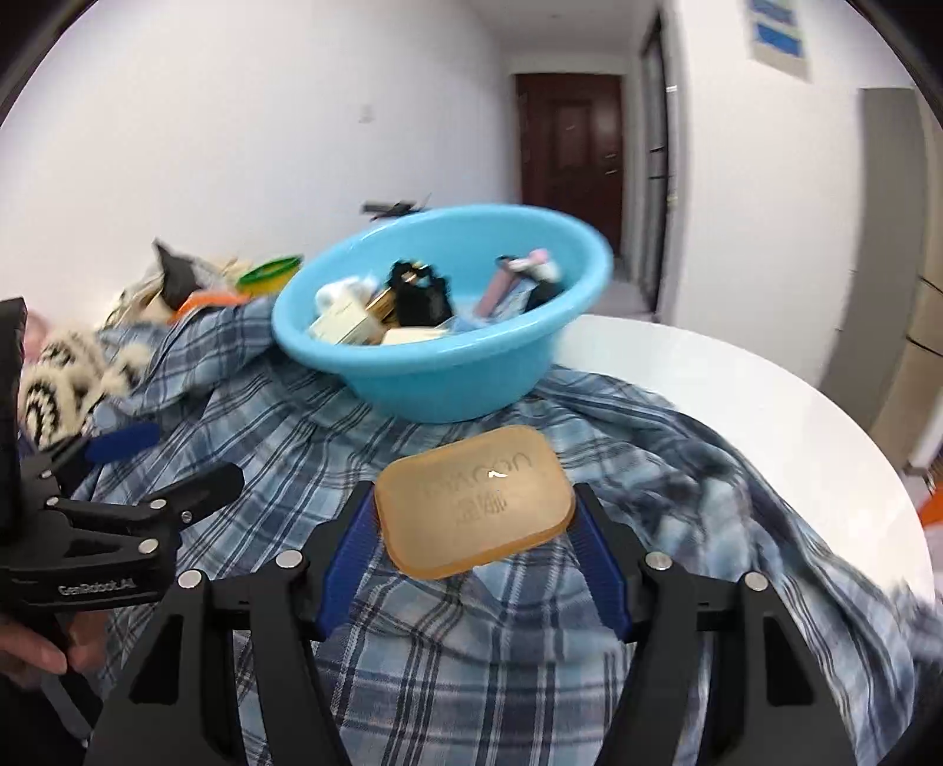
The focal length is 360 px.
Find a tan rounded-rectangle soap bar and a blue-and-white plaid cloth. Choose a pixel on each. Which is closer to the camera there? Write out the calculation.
Tan rounded-rectangle soap bar: at (460, 506), depth ≈ 10.5 cm
Blue-and-white plaid cloth: at (495, 663), depth ≈ 14.8 cm
Comparison: 10.5 < 14.8
Answer: tan rounded-rectangle soap bar
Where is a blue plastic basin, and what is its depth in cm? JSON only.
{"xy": [466, 376], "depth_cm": 24.7}
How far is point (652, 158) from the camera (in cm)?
209.4
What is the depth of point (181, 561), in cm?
18.6
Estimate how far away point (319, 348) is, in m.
0.223
